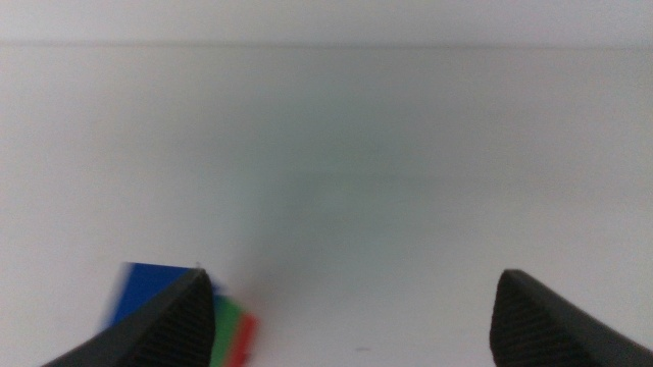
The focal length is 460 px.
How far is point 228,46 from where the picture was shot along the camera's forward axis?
1.926 ft

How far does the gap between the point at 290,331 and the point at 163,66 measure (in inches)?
14.69

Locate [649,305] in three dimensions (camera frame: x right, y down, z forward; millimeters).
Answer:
(288, 105, 402)

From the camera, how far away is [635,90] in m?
0.511

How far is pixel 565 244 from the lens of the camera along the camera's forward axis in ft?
1.429

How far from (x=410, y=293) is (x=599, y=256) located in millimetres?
177

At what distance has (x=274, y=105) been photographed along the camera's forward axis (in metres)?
0.545

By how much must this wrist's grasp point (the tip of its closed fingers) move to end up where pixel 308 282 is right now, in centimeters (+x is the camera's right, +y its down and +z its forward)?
(-1.8, 6.0, 31.8)

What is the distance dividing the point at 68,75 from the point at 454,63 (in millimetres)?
483

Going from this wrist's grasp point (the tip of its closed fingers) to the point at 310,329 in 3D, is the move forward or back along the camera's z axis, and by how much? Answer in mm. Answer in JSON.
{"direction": "forward", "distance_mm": 296}

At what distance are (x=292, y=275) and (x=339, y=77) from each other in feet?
0.819

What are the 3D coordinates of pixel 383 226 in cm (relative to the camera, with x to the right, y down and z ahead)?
(6.3, 4.1, 45.8)

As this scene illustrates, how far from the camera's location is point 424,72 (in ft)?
1.800

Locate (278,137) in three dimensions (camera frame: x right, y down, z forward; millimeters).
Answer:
(-47, -55, 523)

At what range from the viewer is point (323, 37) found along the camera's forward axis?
55.5 cm

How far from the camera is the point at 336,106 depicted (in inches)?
21.10

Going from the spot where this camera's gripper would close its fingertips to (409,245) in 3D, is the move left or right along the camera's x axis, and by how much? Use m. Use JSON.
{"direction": "right", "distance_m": 0.080}

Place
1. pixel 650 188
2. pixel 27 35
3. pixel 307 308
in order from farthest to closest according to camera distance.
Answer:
pixel 27 35 > pixel 650 188 > pixel 307 308

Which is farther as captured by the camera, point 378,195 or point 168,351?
point 378,195

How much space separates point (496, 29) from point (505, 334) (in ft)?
1.589

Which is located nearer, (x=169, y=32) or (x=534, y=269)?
(x=534, y=269)

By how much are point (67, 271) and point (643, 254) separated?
0.550 meters

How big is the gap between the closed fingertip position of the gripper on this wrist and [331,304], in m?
0.315

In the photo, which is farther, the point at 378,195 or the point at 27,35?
the point at 27,35

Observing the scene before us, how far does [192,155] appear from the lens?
520 millimetres

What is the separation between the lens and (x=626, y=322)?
39.7 cm

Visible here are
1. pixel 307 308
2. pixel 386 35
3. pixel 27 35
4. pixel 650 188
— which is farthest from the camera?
pixel 27 35
